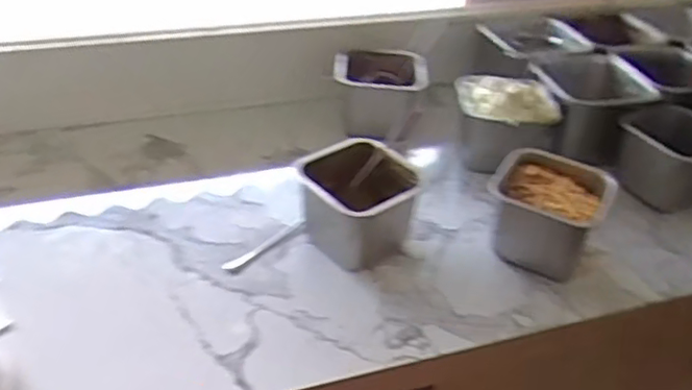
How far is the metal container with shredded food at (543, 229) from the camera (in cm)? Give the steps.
Endpoints: (490, 177), (602, 221)
Actual size ≈ 13.6 cm
Size in the image = √((602 − 490)² + (221 − 177)²) = 120 px
Focal length ≈ 670 px
Depth = focal length × actual size / size in the image = 670 × 13.6 / 120 = 75.9 cm
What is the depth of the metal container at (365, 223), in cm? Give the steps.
Endpoints: (356, 138), (356, 270)
Actual size ≈ 14.9 cm
Size in the image = 270 − 138 = 132 px
Depth = focal length × actual size / size in the image = 670 × 14.9 / 132 = 75.6 cm
